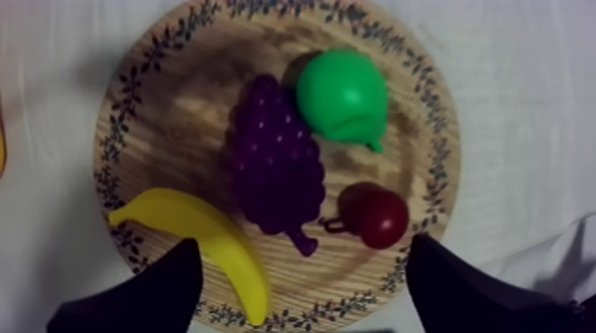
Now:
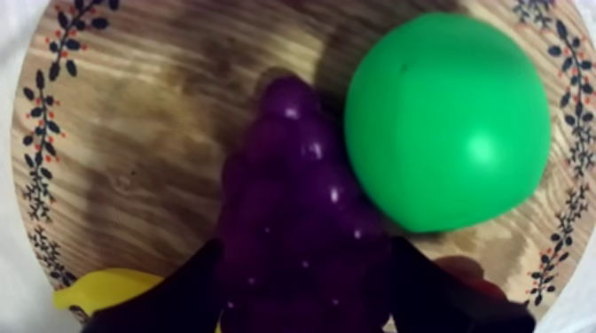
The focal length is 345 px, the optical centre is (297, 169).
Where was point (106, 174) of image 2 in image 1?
[167, 129]
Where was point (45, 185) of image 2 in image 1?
[121, 136]
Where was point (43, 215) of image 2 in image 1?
[113, 157]
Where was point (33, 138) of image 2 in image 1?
[120, 105]
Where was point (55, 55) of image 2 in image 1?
[147, 59]
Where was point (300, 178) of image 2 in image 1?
[281, 112]
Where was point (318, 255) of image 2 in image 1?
[290, 142]
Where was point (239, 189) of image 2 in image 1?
[254, 119]
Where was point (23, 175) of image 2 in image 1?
[105, 129]
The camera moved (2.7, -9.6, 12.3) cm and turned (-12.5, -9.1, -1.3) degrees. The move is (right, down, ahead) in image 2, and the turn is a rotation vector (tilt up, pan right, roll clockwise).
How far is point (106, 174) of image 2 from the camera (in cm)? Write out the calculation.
Same point in image 1: (167, 129)
Lens distortion: too large to triangulate
Estimated depth: about 14.3 cm
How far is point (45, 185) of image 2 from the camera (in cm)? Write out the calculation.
Same point in image 1: (121, 136)
Lens distortion: too large to triangulate
Estimated depth: about 14.1 cm
